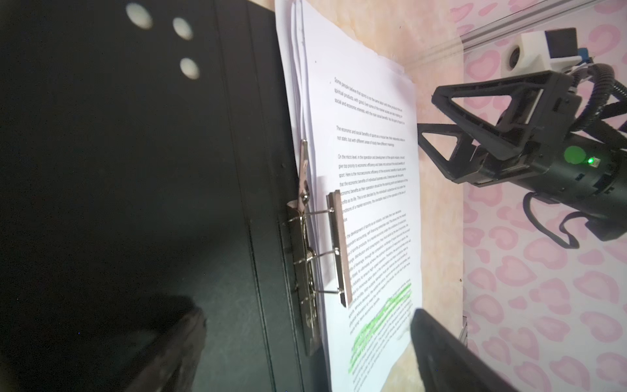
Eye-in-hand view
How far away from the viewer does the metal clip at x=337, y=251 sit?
From the lens, the metal clip at x=337, y=251 is about 0.134 m away.
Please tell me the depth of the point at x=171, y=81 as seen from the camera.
The scene depth at the point at x=171, y=81 is 0.087 m.
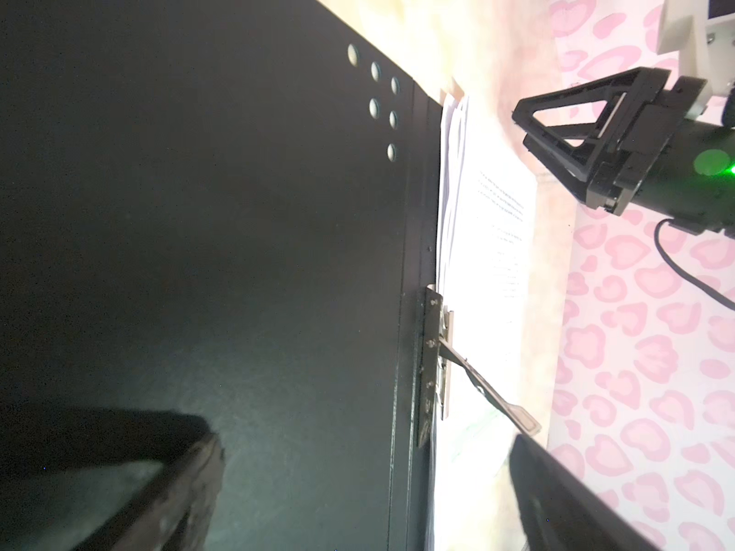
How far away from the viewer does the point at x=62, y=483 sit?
From the lens, the point at x=62, y=483 is about 0.069 m away.
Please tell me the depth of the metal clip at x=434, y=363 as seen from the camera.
The scene depth at the metal clip at x=434, y=363 is 0.194 m.
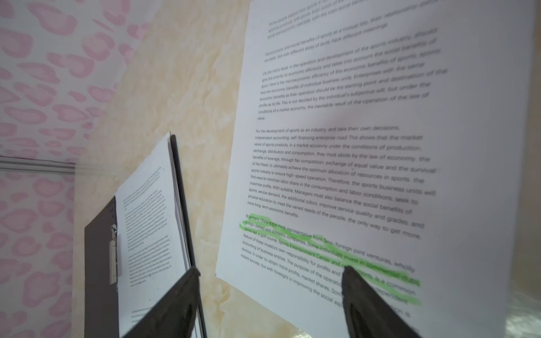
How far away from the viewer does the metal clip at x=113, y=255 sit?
From the lens, the metal clip at x=113, y=255 is about 0.344 m away.
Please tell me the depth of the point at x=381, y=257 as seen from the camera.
The scene depth at the point at x=381, y=257 is 0.125 m.
